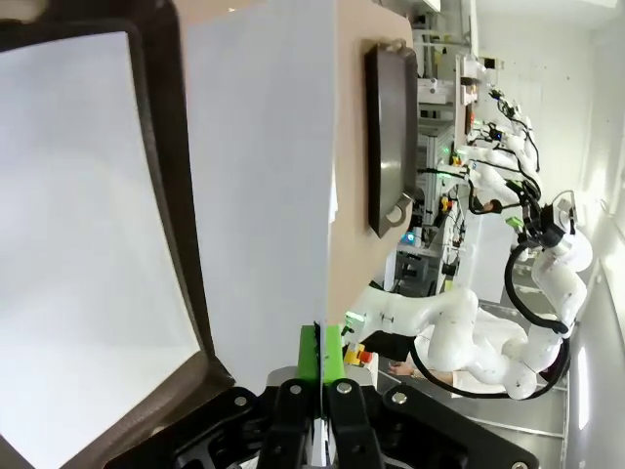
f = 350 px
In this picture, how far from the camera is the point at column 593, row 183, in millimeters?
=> approximately 3734 mm
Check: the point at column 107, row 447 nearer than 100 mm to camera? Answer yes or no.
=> no
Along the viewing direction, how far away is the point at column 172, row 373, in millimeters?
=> approximately 310 mm
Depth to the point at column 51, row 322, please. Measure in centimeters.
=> approximately 19.5 cm
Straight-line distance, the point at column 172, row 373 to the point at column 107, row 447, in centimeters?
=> approximately 10.2 cm
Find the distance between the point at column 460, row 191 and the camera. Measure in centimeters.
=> approximately 239.5 cm
